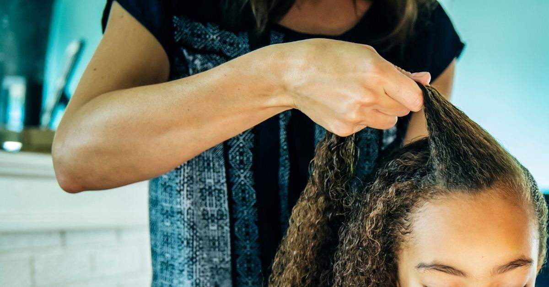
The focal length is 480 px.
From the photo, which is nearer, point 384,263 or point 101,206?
point 384,263

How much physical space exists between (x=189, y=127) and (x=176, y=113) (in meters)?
0.02

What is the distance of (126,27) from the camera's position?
25.9 inches

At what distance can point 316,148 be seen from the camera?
0.69 m

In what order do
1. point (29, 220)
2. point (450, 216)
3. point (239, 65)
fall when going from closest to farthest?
point (239, 65) → point (450, 216) → point (29, 220)

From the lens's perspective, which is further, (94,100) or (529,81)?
(529,81)

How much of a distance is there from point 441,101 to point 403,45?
0.25 metres

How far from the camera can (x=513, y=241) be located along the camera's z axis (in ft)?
2.02

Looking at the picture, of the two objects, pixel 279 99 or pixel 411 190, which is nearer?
pixel 279 99

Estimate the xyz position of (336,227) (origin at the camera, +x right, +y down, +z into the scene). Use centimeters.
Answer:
(9, 13, 72)

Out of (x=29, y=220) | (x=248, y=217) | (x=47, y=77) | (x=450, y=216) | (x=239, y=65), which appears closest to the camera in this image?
(x=239, y=65)

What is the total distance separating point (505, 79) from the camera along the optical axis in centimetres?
144

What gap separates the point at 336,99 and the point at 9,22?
1.12 m

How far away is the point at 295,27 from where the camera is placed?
750 millimetres

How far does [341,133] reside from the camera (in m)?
0.52

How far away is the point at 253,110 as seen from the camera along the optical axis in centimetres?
55

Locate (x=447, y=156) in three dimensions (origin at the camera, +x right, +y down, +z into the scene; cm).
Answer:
(22, 2, 62)

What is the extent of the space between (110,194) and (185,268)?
622mm

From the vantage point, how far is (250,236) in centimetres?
75

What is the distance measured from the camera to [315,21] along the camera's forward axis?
2.50 ft

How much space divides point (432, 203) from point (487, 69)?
101cm

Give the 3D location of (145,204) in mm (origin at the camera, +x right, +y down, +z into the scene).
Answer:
(-368, 175, 1386)

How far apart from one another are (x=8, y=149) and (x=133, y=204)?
1.14 ft
